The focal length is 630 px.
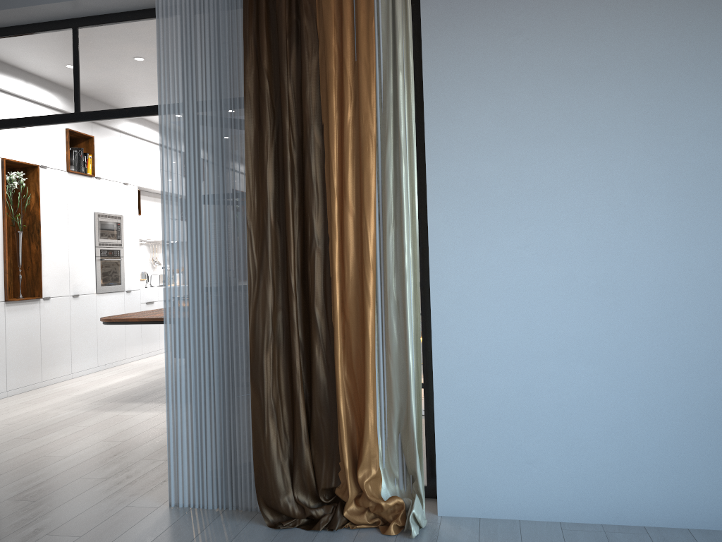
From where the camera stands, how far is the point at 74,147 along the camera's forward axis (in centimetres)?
774

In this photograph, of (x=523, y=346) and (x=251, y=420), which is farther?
(x=251, y=420)

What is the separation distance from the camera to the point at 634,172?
2.82 metres

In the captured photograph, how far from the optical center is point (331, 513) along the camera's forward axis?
290 centimetres

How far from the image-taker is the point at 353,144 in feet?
9.86

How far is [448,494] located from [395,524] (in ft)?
1.06

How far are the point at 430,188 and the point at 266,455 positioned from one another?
58.1 inches

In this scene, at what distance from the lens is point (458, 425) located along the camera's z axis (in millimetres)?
2971

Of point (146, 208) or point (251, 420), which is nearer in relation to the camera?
point (251, 420)

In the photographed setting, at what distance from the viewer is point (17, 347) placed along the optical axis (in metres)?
6.38

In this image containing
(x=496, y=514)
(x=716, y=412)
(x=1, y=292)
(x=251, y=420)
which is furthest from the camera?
(x=1, y=292)

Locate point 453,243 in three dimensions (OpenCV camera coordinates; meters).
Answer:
(0.44, -0.05, 2.98)

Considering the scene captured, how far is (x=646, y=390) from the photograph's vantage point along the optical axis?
280 cm

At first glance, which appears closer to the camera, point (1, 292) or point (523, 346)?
point (523, 346)

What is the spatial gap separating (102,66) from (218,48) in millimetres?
874

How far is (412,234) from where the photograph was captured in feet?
9.74

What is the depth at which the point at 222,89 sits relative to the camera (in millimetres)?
3177

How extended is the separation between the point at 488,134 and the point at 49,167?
571 cm

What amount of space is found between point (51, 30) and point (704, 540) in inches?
168

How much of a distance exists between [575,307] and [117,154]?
698 centimetres

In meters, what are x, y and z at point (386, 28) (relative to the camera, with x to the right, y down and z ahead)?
(0.12, -1.08, 3.00)

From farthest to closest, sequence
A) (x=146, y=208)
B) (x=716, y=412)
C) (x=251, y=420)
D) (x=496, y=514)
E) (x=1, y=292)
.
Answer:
(x=146, y=208), (x=1, y=292), (x=251, y=420), (x=496, y=514), (x=716, y=412)

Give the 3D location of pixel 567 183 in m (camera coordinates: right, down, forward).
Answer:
(0.95, -0.33, 2.88)
